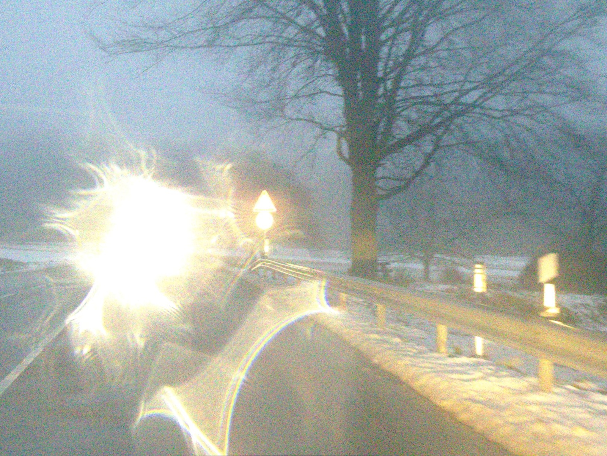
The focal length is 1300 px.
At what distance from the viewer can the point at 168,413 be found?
1052 centimetres

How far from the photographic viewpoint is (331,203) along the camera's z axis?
4572 cm

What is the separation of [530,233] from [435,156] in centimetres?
1558

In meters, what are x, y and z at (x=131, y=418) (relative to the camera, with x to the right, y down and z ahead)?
(-1.38, 1.51, 10.40)

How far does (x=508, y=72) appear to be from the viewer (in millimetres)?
27596

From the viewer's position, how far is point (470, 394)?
1080cm

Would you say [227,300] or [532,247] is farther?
[227,300]

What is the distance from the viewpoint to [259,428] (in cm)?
992

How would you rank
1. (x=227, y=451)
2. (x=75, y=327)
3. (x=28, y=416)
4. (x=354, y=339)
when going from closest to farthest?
1. (x=227, y=451)
2. (x=28, y=416)
3. (x=354, y=339)
4. (x=75, y=327)

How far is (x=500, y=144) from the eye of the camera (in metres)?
27.0

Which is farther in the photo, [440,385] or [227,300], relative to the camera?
[227,300]

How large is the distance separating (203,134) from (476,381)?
3491 centimetres

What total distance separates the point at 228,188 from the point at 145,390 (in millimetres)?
33754

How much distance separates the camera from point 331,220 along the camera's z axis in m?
45.8

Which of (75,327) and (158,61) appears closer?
(75,327)

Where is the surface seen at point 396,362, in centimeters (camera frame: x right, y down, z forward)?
(100, 143, 1396)

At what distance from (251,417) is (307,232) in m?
35.1

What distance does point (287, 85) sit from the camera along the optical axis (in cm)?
2966

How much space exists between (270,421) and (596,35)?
1815cm

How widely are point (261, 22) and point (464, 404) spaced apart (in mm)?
18489

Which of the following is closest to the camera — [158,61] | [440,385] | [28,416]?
[28,416]

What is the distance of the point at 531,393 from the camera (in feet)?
34.4

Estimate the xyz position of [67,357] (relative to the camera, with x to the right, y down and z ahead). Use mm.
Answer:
(-2727, 1486, 14985)
